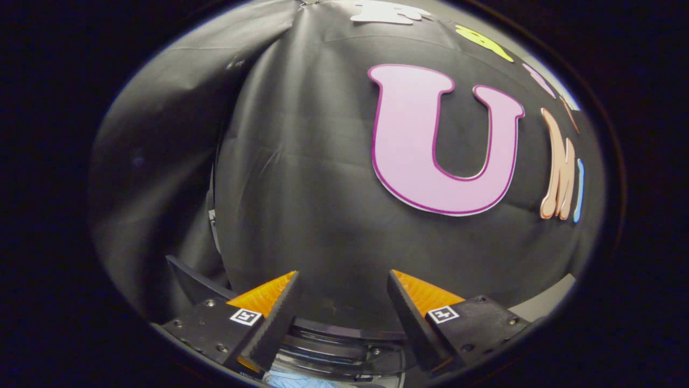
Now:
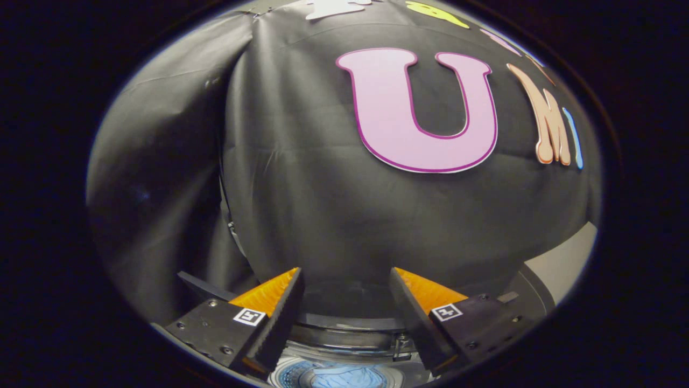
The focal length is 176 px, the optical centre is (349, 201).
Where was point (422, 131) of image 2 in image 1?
[437, 166]
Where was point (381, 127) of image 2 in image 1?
[400, 157]
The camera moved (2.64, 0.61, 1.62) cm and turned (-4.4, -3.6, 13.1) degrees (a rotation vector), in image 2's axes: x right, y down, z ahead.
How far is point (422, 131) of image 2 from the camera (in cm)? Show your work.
Same point in image 1: (437, 166)
Lens distortion: too large to triangulate
Depth ≈ 21.9 cm
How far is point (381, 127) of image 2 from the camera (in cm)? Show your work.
Same point in image 1: (400, 157)
Lens distortion: too large to triangulate
Depth ≈ 23.0 cm
